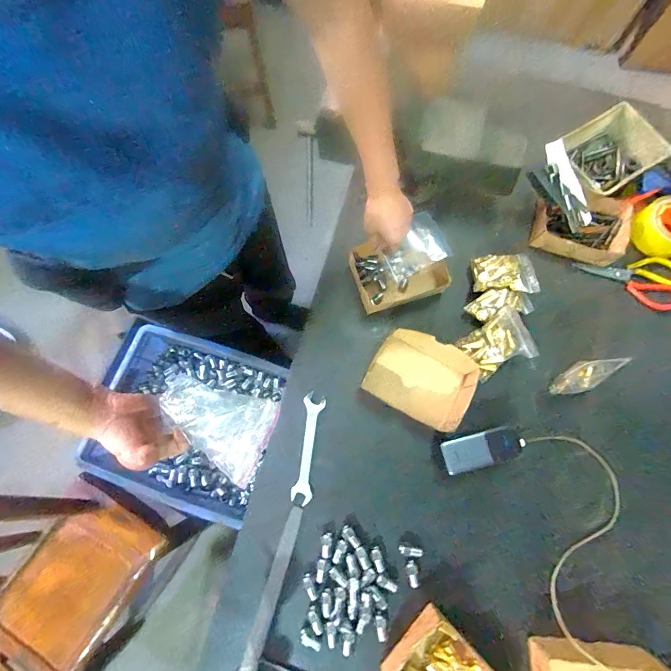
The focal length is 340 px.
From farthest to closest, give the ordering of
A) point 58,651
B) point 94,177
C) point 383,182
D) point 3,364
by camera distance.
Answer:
1. point 58,651
2. point 383,182
3. point 3,364
4. point 94,177

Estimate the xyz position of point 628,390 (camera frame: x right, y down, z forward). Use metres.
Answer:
(0.542, 0.102, 0.635)

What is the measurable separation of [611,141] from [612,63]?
5.028 ft

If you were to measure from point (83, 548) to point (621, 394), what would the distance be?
1.163m

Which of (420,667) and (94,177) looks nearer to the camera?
(94,177)

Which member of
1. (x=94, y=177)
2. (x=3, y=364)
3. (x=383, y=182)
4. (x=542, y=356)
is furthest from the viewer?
(x=542, y=356)

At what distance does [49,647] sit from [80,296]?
765 millimetres

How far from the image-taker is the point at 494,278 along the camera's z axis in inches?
24.61

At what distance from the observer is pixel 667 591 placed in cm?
56.8

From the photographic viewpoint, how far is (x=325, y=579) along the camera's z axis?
0.531 meters

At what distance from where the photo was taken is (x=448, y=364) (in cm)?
60.6

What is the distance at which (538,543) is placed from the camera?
1.843ft

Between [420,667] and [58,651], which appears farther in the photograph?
[58,651]

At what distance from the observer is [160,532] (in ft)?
2.585

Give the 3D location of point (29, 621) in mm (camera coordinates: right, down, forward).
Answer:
(-645, 603, 723)

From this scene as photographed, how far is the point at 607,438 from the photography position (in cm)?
65.0

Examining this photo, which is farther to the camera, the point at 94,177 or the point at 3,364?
the point at 3,364

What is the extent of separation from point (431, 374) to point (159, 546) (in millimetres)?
715

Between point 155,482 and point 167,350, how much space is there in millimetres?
281

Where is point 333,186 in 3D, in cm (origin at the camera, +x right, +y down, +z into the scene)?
(-0.4, -31.3, 72.1)

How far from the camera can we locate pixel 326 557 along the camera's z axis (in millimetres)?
537

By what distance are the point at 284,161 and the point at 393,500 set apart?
0.689 m

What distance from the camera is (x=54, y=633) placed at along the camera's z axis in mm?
723
